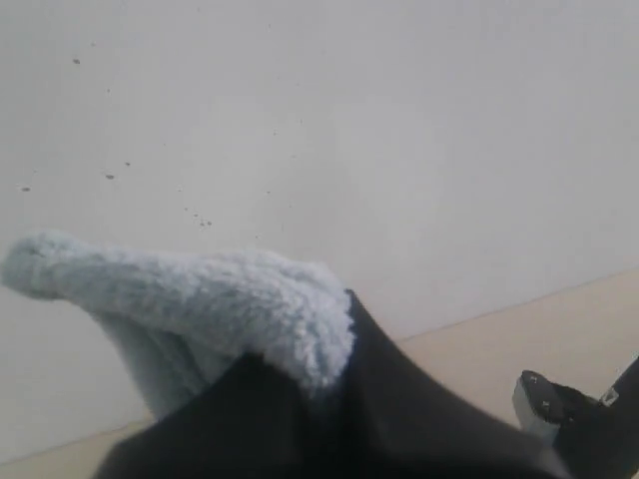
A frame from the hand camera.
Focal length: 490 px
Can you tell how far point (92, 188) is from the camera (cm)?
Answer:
61.3 cm.
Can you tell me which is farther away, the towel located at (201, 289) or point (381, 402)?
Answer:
The towel located at (201, 289).
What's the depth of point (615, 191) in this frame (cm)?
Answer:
91.1 cm.
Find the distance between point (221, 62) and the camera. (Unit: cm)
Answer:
59.5 cm.
